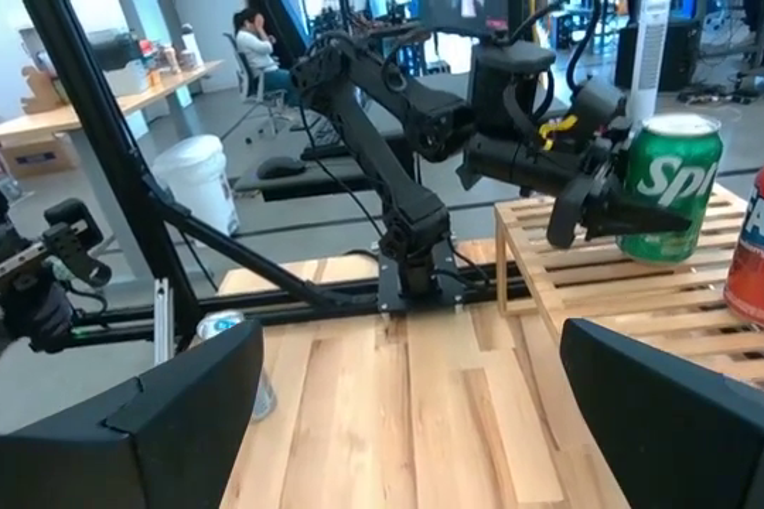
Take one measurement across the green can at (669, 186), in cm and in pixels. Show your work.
Physical size ~ 12.7 cm
Endpoints: (657, 263), (682, 113)
Size in pixels = sqrt((682 - 657)**2 + (263 - 113)**2) = 152 px
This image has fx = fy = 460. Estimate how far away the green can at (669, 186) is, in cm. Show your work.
Distance from the camera = focal length * physical size / size in pixels = 460 * 12.7 / 152 = 38.4 cm
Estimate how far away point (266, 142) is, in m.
4.008
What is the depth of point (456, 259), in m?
0.764
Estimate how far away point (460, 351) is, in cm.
59.8
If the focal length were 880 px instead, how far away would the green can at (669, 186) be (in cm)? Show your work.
Distance from the camera = focal length * physical size / size in pixels = 880 * 12.7 / 152 = 73.5 cm
